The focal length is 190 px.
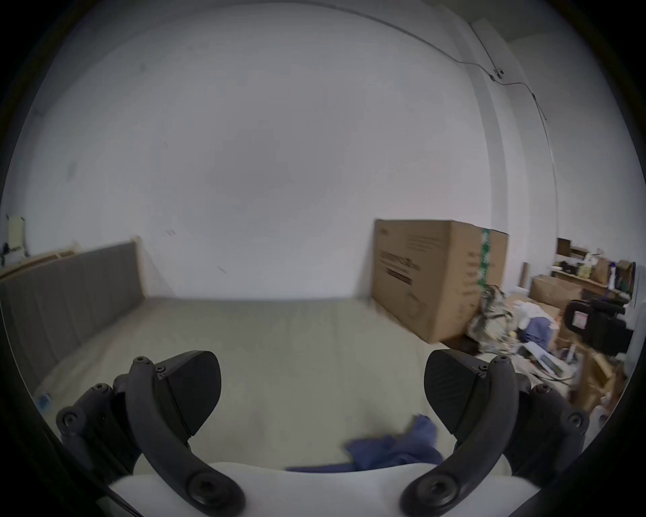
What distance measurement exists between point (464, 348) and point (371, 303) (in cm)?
60.6

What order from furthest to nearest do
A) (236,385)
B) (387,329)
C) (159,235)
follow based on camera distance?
(159,235), (387,329), (236,385)

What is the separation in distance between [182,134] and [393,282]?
60.18 inches

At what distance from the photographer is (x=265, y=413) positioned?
1.149 feet

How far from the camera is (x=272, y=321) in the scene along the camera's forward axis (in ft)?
2.750

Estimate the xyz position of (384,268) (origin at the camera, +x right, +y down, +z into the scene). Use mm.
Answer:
(351, 55, 1069)

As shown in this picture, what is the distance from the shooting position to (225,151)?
2.905ft

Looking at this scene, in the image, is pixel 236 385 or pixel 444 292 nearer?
pixel 236 385

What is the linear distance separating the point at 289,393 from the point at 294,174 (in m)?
1.019

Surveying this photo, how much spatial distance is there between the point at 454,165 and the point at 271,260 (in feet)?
5.265

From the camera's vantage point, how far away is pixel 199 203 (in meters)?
0.910

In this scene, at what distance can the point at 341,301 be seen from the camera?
1.134 meters

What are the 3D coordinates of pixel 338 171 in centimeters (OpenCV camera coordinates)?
(9.0, -52.1, 105.0)

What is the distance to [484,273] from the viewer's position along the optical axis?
0.664 metres

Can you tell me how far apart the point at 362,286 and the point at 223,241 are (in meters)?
0.898

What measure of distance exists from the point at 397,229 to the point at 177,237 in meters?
1.252

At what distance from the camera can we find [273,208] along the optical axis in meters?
1.014

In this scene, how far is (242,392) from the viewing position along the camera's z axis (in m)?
0.405

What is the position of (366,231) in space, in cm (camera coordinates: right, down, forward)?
(27.0, -17.5, 115.7)

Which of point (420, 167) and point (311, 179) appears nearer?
point (311, 179)

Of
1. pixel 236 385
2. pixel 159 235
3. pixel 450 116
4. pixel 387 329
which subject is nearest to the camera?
pixel 236 385

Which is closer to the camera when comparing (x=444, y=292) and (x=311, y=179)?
(x=444, y=292)

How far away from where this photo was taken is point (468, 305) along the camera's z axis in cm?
66.8
